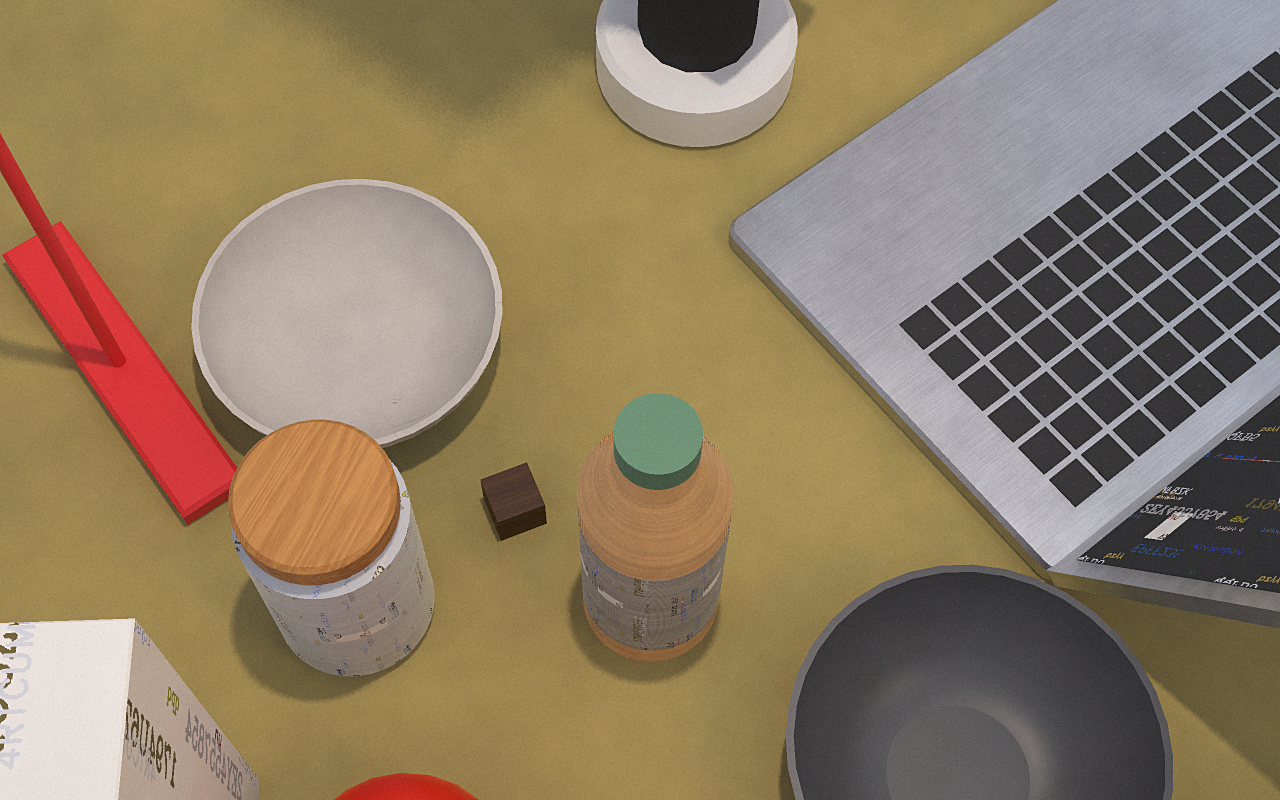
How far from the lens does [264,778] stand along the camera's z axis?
687 mm

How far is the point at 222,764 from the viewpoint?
62.0cm

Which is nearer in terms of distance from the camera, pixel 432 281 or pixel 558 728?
pixel 558 728

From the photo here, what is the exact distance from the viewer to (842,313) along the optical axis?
76.9 centimetres

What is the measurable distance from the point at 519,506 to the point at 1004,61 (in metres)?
0.33

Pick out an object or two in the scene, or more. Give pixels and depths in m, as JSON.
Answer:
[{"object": "bottle", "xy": [653, 530], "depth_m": 0.599}, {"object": "cube", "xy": [514, 501], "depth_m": 0.718}]

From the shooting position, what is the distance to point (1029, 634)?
0.69m

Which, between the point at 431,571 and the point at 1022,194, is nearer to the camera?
the point at 431,571

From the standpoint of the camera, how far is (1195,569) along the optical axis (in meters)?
0.64

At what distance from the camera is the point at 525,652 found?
711 millimetres

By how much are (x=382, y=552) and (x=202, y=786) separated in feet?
0.33

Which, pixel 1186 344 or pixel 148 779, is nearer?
pixel 148 779

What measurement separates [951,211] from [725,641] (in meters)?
0.23

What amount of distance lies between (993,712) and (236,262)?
0.38 m

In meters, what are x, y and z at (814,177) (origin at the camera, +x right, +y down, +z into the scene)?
(0.081, -0.103, 0.800)

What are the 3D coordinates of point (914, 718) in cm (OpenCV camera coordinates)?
(11.1, 12.8, 69.6)

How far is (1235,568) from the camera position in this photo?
0.63 meters

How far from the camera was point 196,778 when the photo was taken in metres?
0.58
